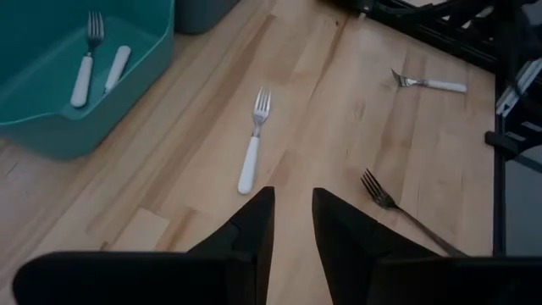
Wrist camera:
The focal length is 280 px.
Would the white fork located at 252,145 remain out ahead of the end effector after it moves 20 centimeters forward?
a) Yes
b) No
a)
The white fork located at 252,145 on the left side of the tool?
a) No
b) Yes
b)
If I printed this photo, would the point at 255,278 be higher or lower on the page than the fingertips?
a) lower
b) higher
a)
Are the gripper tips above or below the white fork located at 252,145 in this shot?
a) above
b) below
b)
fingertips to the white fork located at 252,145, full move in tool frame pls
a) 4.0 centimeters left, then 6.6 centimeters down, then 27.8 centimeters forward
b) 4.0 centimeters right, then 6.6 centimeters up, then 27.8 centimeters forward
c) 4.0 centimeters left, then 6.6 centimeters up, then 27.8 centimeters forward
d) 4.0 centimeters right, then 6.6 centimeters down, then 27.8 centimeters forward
a)
